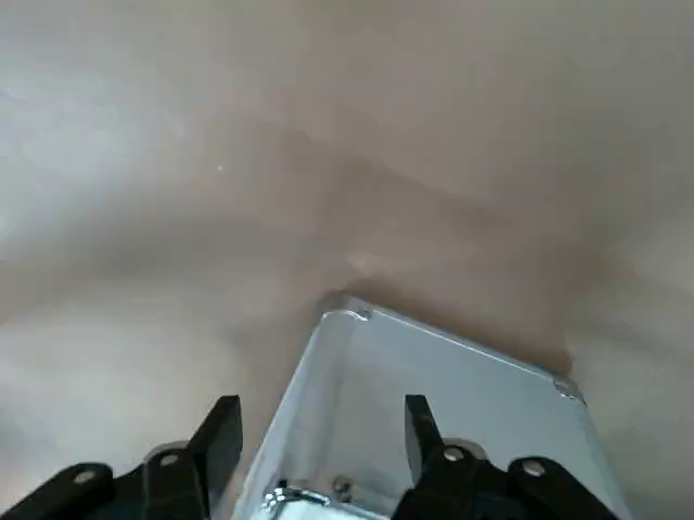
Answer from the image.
What is the depth value of pixel [114, 494]? Roughly is fine.
Answer:
10 cm
Pixel [583, 329] further away than pixel [464, 427]? Reply YES or NO.
Answer:
YES
Check the photo: how much farther is pixel [293, 183] than pixel [306, 490]? Roughly is fine.
Answer:
7 cm
Is pixel [601, 414] nearer to the camera than pixel [234, 53], or the other way round?
Answer:
pixel [234, 53]
